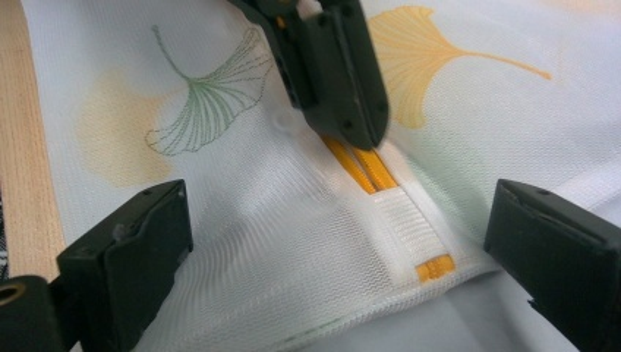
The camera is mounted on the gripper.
1. How far is the orange zipper seen at [362, 169] from me, looking through this camera?
9.9 centimeters
2. Could you estimate how far the spot at pixel [406, 31] is from the camera?
13.7 centimeters
3. How far away does the spot at pixel [85, 153] sit from the point where this was shot?
11.7 centimeters
4. Find the distance between the spot at pixel [85, 153] and the orange zipper seen at [362, 169].
10.1 centimeters
5. What depth does the camera see the spot at pixel [409, 280] at?
7.8 centimeters
6. Work out how far the spot at pixel [295, 321] is from the camera's viewpoint.
7.5 centimeters
